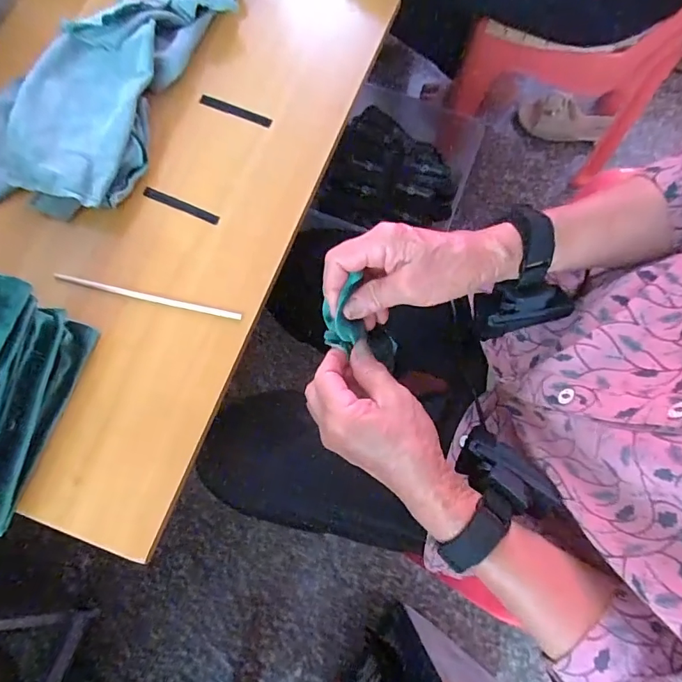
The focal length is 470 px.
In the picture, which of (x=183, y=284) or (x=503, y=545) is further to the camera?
(x=183, y=284)

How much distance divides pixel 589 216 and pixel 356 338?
0.653 feet

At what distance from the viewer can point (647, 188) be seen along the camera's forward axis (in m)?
0.361

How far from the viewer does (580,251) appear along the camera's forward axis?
0.366 m

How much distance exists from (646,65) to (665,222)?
0.529 meters

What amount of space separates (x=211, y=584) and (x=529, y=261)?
0.746 m

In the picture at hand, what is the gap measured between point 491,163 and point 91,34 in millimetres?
815

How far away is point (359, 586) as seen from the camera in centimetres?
80.3

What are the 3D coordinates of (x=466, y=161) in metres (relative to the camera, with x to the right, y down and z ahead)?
(0.224, -0.321, 0.839)

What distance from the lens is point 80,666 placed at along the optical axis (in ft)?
2.435

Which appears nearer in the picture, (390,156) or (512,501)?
(512,501)

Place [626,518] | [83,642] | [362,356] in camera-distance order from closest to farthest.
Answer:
[626,518] → [362,356] → [83,642]

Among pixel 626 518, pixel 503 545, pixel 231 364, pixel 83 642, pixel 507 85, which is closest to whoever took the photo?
pixel 626 518

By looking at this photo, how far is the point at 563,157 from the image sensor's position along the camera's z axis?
1.013 m

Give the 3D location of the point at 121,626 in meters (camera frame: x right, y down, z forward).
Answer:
(-0.365, 0.474, 0.771)

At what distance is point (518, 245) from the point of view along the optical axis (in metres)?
0.347

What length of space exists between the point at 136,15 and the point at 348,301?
1.104ft

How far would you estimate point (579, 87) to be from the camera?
2.479ft

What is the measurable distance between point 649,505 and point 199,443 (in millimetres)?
327

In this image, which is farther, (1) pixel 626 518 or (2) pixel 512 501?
(2) pixel 512 501

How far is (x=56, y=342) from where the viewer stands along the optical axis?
14.31 inches

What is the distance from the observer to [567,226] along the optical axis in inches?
13.90

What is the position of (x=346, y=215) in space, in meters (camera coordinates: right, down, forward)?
(0.011, -0.234, 0.873)
